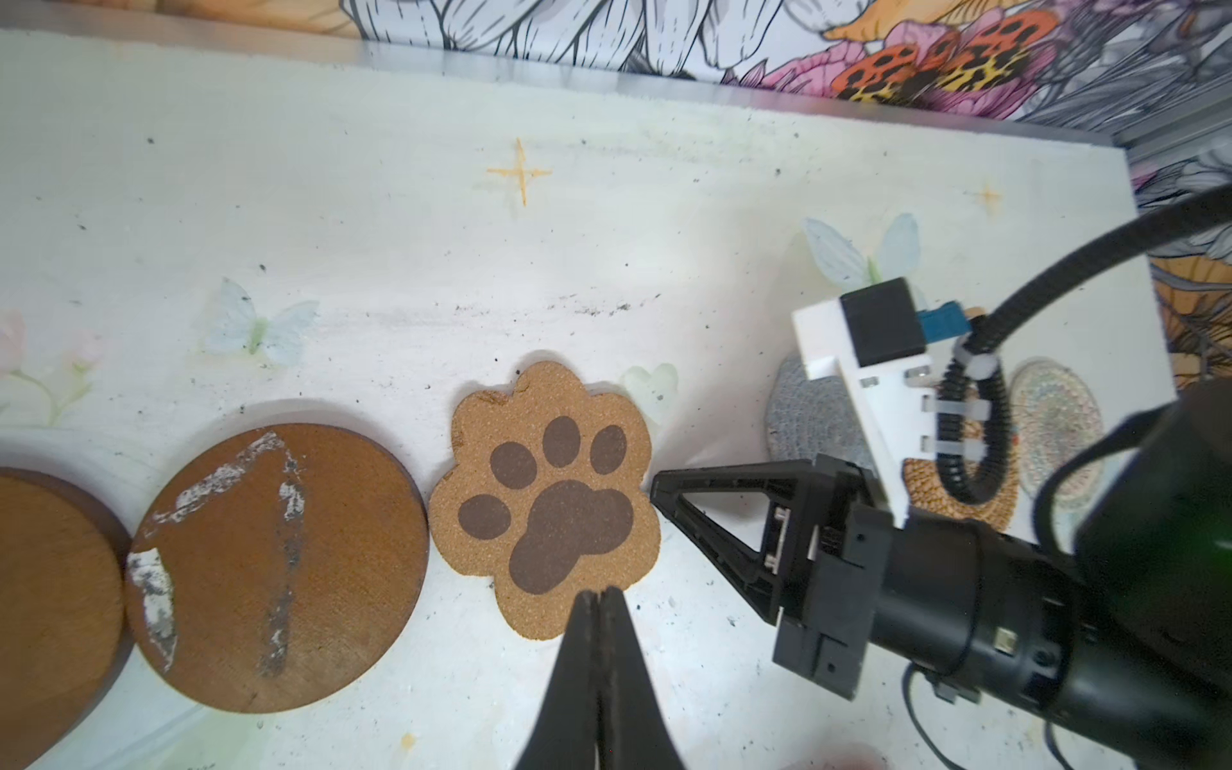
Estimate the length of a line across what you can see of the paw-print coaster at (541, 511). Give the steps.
Physical span ≈ 11.7 cm
Opposite edges: (446, 560), (645, 426)
Apparent span = √((645 − 446)² + (560 − 426)²) = 240 px
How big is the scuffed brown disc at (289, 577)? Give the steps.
Physical span ≈ 10.9 cm
Opposite edges: (177, 474), (377, 659)
Apparent span = √((377 − 177)² + (659 − 474)²) = 272 px
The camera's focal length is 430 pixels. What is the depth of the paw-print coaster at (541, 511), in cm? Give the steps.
Depth = focal length × physical span / apparent span = 430 × 11.7 / 240 = 21.0 cm
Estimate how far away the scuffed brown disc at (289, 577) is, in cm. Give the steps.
Depth = focal length × physical span / apparent span = 430 × 10.9 / 272 = 17.2 cm
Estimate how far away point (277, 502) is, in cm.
18.4
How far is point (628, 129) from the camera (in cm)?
26.5
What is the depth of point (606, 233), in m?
0.253
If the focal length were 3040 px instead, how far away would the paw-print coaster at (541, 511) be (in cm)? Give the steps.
Depth = focal length × physical span / apparent span = 3040 × 11.7 / 240 = 148.2 cm
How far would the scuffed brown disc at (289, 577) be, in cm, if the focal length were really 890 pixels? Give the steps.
Depth = focal length × physical span / apparent span = 890 × 10.9 / 272 = 35.7 cm
